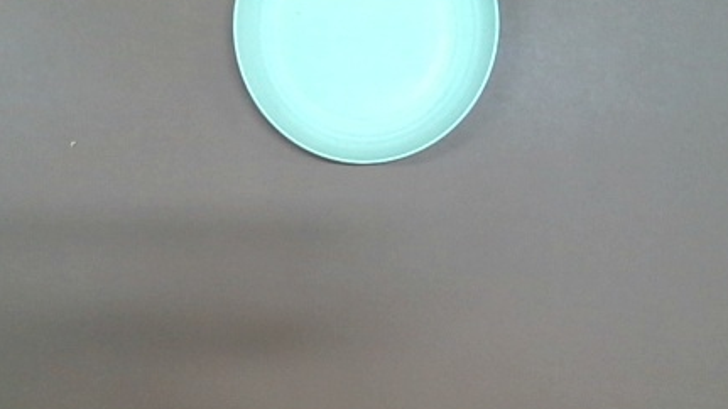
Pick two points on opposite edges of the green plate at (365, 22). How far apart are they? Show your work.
True size ≈ 22.6 cm
Opposite edges: (233, 25), (499, 25)
Size in pixels = 499 - 233 = 266 px
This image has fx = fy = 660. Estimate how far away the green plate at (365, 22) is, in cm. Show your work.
Distance = focal length * true size / size in pixels = 660 * 22.6 / 266 = 56.1 cm
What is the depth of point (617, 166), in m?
0.591
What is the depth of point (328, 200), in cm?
61.0
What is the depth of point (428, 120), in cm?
57.7
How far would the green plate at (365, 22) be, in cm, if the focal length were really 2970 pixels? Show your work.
Distance = focal length * true size / size in pixels = 2970 * 22.6 / 266 = 252.3 cm
